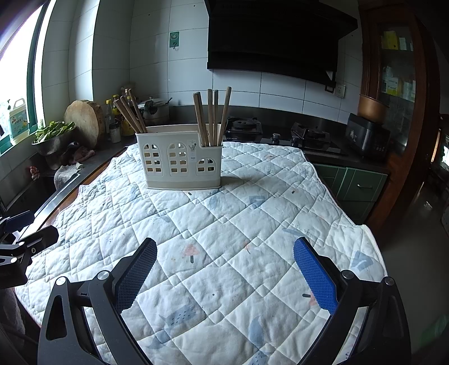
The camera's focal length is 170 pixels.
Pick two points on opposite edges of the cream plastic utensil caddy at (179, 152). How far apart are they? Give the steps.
Real span ≈ 16.0 cm
Edge pixels: (178, 124), (181, 189)
Span in pixels = √((181 - 178)² + (189 - 124)²) = 65 px
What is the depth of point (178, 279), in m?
0.225
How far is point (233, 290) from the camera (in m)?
0.215
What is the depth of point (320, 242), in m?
0.285
